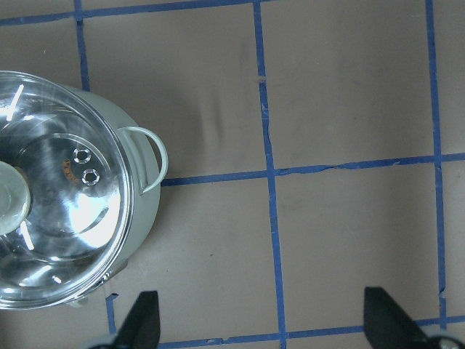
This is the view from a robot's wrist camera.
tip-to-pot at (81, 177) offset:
Left by 0.21 metres, up by 0.02 metres, forward by 0.28 metres
